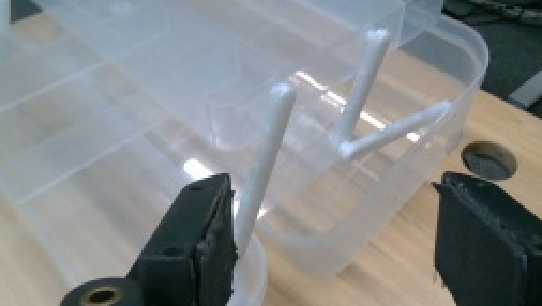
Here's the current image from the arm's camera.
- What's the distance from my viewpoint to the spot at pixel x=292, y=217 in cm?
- approx. 38.1 cm
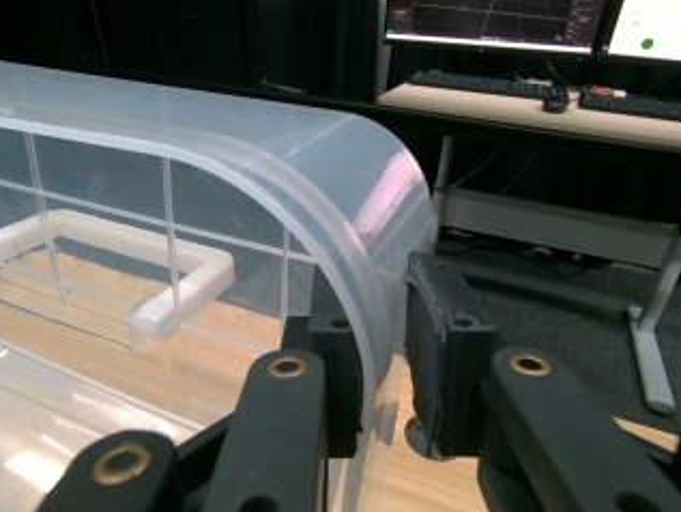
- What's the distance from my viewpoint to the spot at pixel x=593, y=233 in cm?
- approx. 149.4 cm
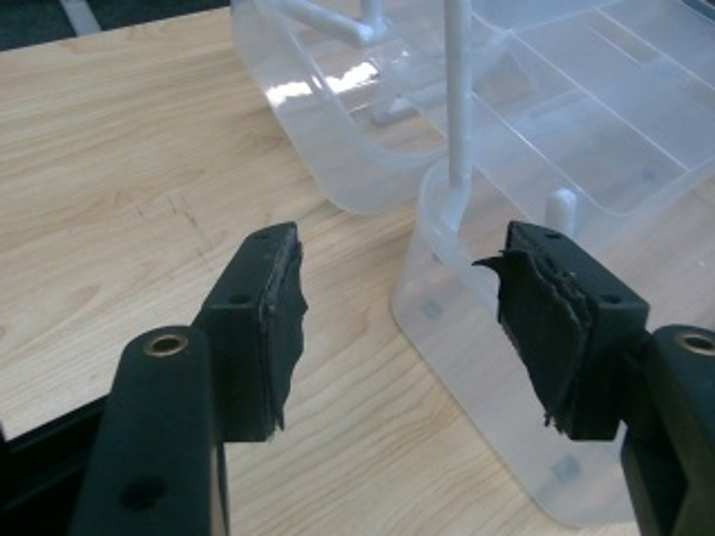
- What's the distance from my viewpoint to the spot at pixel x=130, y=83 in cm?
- approx. 38.5 cm
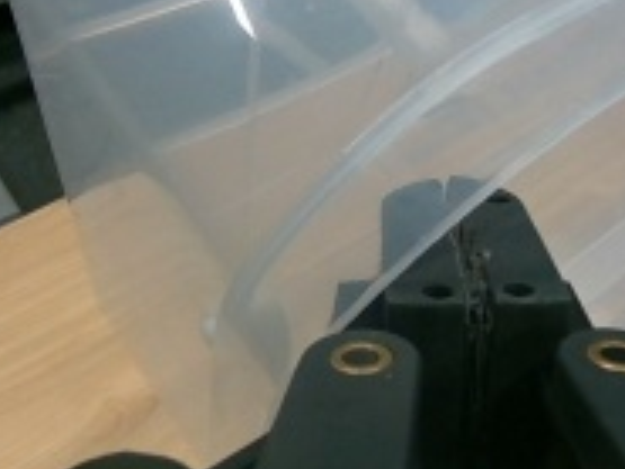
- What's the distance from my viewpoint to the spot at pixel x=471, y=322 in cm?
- approx. 8.9 cm
